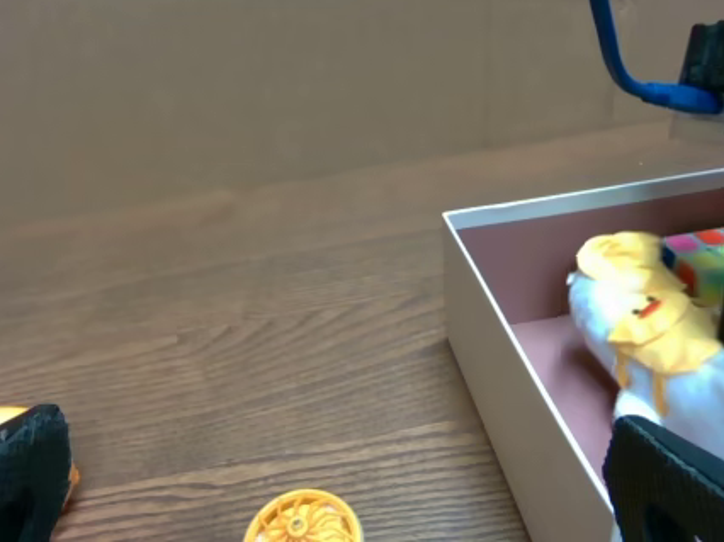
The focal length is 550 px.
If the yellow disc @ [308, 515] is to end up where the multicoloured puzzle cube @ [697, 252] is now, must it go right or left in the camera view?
Right.

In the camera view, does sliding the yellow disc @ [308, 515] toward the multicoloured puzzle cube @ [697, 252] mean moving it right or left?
Right.

